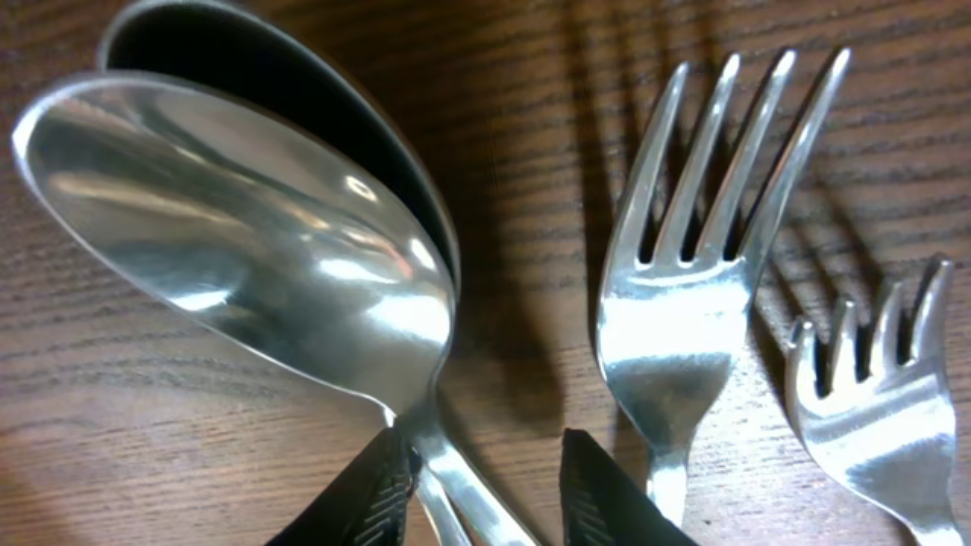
Is this statement true or false: the large metal spoon seen at (248, 226) is not to the left of the fork seen at (675, 301)? Answer: false
If the fork seen at (675, 301) slid into the large metal spoon seen at (248, 226), which way would the large metal spoon seen at (248, 226) get knocked from the camera's view, left or right? Answer: left
